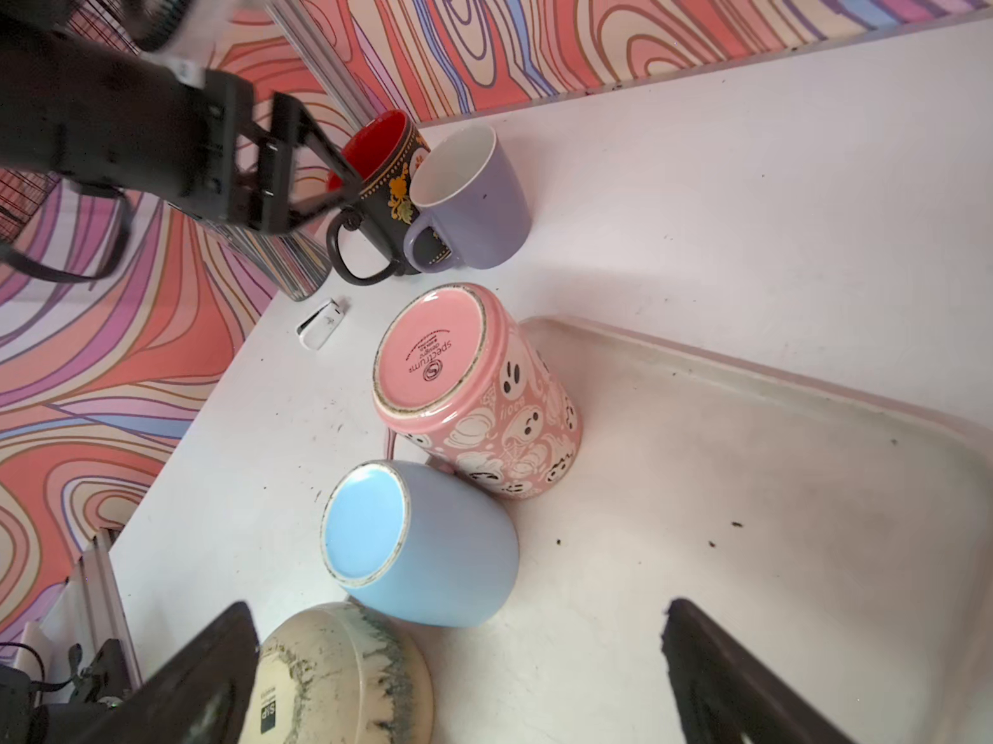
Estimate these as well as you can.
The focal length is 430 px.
What's the spacing between the jaw tips and the purple mug at (466, 194) in cm? Leave out the unit.
Answer: 31.2
What move in the plane perpendicular to the gripper's axis makes the tool tip face the black mug at (390, 215) head-on in cm?
Answer: left 5.4, up 3.5
Fingertips: closer than 20 centimeters to the blue mug at (420, 547)? (yes/no)
Answer: yes
What distance along the pointing axis separates the jaws from the black mug at (390, 215) in cm? Leave out the unit.
Answer: 37.0
